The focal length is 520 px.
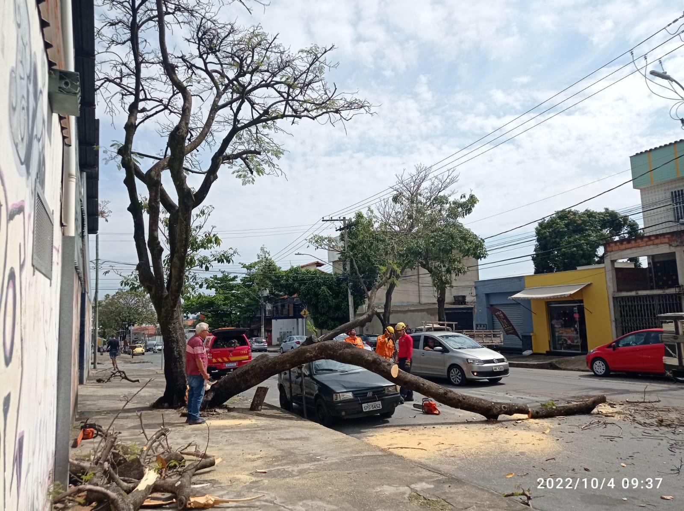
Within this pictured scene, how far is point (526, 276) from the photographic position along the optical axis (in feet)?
93.2

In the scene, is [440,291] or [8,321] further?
[440,291]

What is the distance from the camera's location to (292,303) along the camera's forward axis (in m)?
58.0

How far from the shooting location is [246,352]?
19438mm

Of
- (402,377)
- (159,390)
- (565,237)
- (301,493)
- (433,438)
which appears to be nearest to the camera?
(301,493)

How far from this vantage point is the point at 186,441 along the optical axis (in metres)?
7.60

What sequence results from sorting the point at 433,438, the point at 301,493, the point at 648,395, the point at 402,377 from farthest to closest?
the point at 648,395 → the point at 402,377 → the point at 433,438 → the point at 301,493

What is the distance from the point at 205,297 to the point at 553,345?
4173 cm

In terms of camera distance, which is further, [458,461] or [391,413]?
[391,413]

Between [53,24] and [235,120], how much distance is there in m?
8.48

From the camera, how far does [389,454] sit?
675cm

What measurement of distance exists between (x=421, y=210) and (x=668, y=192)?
13.8 metres

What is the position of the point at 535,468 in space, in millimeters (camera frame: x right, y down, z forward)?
(2368, 2614, 6332)

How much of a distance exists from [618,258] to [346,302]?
2408 cm

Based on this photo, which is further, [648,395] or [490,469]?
[648,395]

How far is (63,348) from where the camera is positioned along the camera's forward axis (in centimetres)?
494

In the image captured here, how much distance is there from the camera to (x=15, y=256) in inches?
105

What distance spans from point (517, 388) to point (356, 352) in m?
6.51

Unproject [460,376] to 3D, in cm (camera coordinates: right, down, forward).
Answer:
(335, 342, 1456)

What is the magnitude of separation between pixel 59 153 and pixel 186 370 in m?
6.14

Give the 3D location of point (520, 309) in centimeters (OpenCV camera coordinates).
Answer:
(1001, 303, 2895)

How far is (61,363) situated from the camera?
4.86m

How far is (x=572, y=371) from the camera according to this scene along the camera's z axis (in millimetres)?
19625
